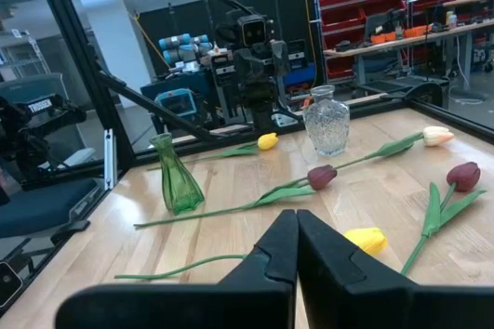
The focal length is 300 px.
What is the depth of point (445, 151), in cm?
50.3
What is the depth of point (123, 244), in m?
0.450
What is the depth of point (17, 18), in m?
3.816
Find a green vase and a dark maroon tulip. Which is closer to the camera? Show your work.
Green vase: at (181, 193), depth ≈ 49.8 cm
Dark maroon tulip: at (465, 173), depth ≈ 38.8 cm
Depths: 38.8 < 49.8
Answer: dark maroon tulip
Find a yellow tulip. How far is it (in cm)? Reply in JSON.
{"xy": [367, 237], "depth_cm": 30.7}
